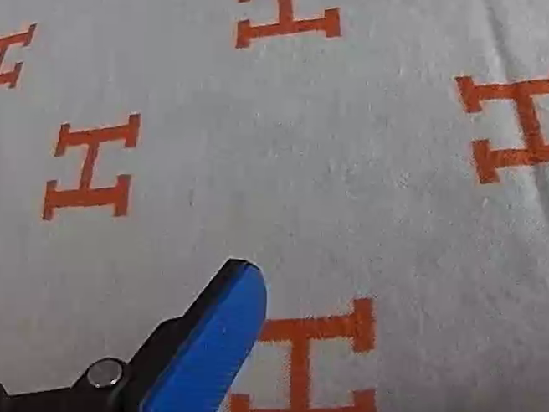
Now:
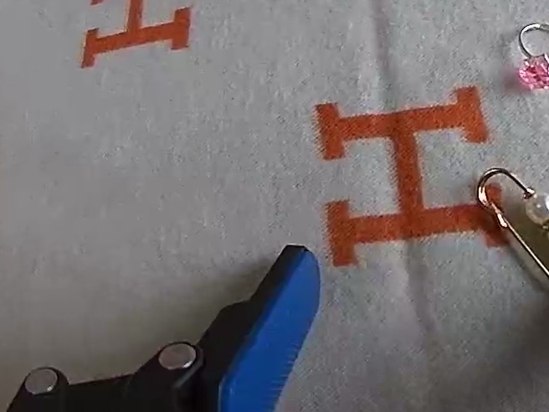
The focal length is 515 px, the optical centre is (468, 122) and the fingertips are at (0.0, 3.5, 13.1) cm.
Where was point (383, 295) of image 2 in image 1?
[519, 202]
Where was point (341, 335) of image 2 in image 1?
[488, 232]
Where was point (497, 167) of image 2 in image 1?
out of view
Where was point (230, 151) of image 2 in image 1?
[390, 106]
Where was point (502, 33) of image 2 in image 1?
out of view
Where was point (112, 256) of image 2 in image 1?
[281, 187]
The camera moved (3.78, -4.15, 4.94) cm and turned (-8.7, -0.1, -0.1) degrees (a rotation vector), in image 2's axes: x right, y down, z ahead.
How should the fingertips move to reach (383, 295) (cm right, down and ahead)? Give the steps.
Same point in image 1: (519, 202)
Lens distortion: small
Without the rotation = (519, 202) rotated by (8.7, 0.1, 0.1) degrees = (519, 123)
Shift in y = 123 - 295 = -172 px
Pixels from centre = 123 - 122 = 1 px
Depth = (focal length * move down - pixels from centre * move ahead) / shift = (515 * (-4.15) - 1 * 4.94) / (-172) = (-2137.25 - 4.94) / (-172) = -2142.19 / (-172) = 12.5 cm
Right of the camera: about -2.2 cm
Down from the camera: about 4.4 cm
From the fingertips = (right, down, depth) - fingertips = (-2.2, 4.4, 12.5) - (0.0, 3.5, 13.1) = (-2.2, 0.9, -0.6) cm
Between the fingers? maybe
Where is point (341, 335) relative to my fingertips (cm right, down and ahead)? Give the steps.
Same point in image 1: (488, 232)
Lens distortion: too large to triangulate
Depth: about 11.5 cm
Right of the camera: about -3.1 cm
Down from the camera: about 5.2 cm
From the fingertips = (right, down, depth) - fingertips = (-3.1, 5.2, 11.5) - (0.0, 3.5, 13.1) = (-3.1, 1.7, -1.6) cm
Between the fingers? maybe
